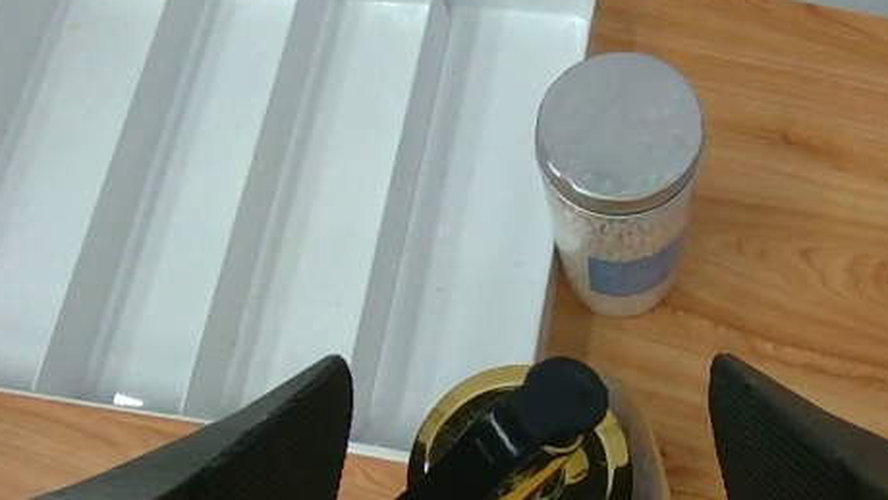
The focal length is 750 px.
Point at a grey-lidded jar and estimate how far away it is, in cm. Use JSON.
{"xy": [618, 128], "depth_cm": 25.1}
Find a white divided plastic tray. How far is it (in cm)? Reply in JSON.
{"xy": [221, 168], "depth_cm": 42.7}
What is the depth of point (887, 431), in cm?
35.4
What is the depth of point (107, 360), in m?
0.399
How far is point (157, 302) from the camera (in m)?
0.406
